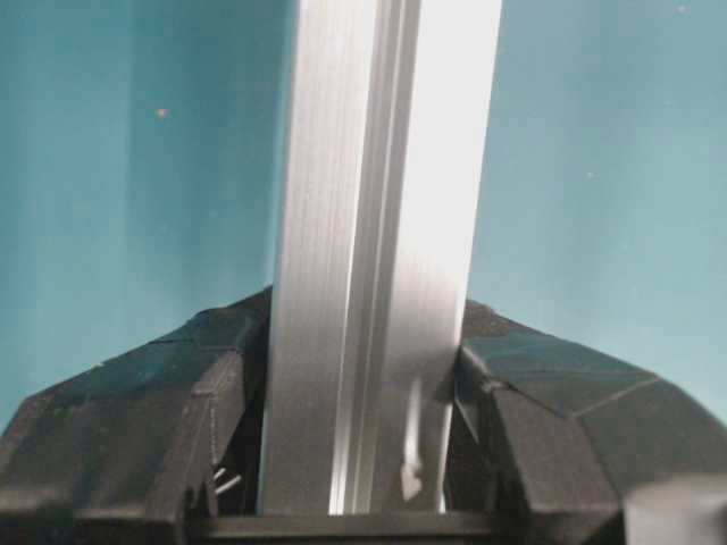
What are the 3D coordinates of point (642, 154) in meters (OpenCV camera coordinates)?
(0.111, -0.043, 0.275)

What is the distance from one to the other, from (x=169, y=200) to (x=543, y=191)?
5.65 inches

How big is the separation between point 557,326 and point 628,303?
0.030 meters

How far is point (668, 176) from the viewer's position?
0.277 meters

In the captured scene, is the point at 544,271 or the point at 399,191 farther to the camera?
the point at 544,271

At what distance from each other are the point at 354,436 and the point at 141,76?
0.194 m

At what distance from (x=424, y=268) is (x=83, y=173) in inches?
7.92

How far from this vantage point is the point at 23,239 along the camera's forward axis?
0.277 meters

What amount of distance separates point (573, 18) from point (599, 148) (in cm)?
4.9

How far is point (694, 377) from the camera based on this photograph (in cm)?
29.3

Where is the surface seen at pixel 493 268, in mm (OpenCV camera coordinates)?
(57, 0, 286)

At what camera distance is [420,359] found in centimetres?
11.1

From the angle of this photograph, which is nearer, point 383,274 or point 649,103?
point 383,274

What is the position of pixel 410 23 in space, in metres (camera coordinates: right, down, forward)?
(0.009, -0.035, 0.103)

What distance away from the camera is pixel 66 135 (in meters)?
0.269

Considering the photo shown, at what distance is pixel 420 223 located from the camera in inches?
4.25

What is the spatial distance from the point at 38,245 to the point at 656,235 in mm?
240

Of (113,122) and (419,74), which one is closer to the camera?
(419,74)

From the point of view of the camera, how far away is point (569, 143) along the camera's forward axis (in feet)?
0.901

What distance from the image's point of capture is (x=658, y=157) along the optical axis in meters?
0.275

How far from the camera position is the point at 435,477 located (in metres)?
0.115
